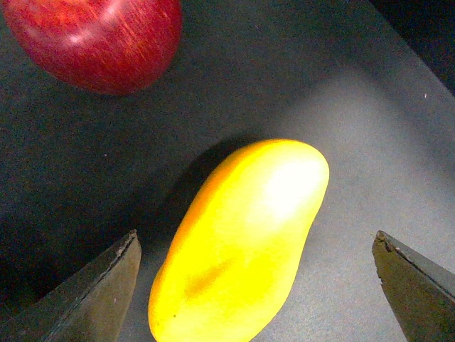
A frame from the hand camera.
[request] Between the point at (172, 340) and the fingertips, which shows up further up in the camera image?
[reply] the fingertips
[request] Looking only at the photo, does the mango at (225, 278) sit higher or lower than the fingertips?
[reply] lower
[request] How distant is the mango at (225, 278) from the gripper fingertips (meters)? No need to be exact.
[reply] 0.03 meters
